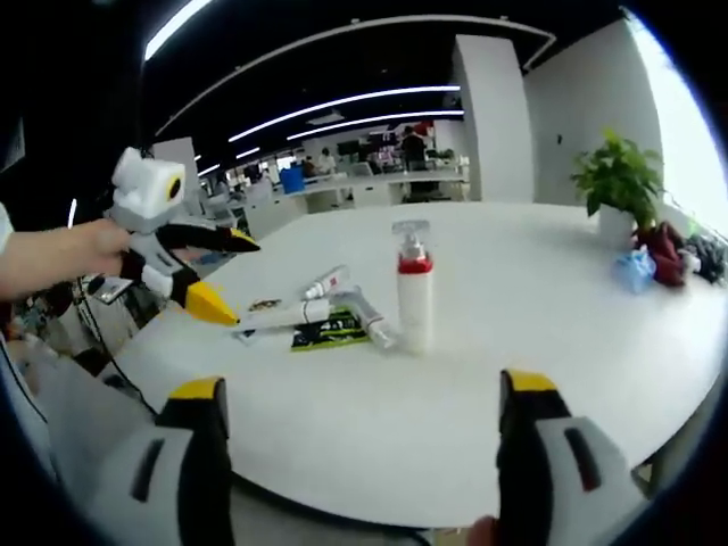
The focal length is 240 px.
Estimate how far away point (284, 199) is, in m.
2.709
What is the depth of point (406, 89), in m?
3.613
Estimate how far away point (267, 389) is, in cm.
26.8
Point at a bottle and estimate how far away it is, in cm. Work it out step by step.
Location: (415, 289)
Endpoints: (397, 288), (432, 286)
Size in the image = √((432 − 397)² + (288 − 286)²) = 35 px
Physical size ≈ 3.9 cm
Depth = focal length × physical size / size in the image = 240 × 3.9 / 35 = 26.7 cm
